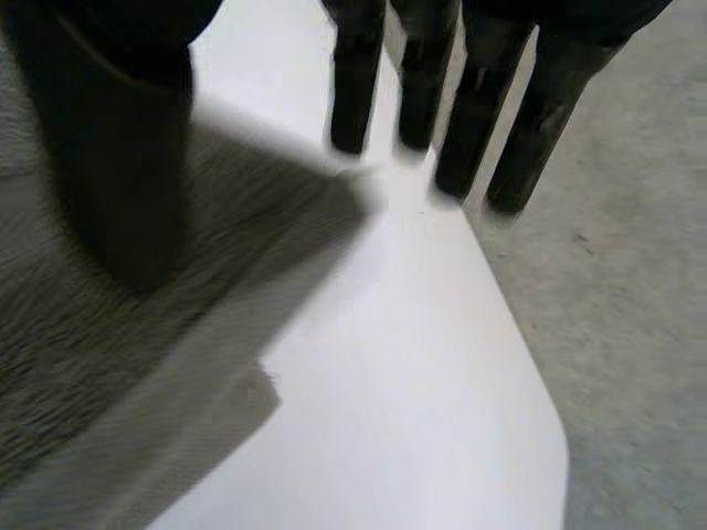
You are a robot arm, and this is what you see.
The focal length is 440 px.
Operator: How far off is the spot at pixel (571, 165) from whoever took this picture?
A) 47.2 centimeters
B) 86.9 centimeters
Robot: A
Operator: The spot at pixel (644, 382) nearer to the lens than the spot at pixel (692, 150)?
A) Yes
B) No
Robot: B
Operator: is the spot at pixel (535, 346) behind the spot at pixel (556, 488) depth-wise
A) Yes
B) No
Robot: A
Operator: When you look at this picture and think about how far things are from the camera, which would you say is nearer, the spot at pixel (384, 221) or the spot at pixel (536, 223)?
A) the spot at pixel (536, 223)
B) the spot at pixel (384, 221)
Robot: B
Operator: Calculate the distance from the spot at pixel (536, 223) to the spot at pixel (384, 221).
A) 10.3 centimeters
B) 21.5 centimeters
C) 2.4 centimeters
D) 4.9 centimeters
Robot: B
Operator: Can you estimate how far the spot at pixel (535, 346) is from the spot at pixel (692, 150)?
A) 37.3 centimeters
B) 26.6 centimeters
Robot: B
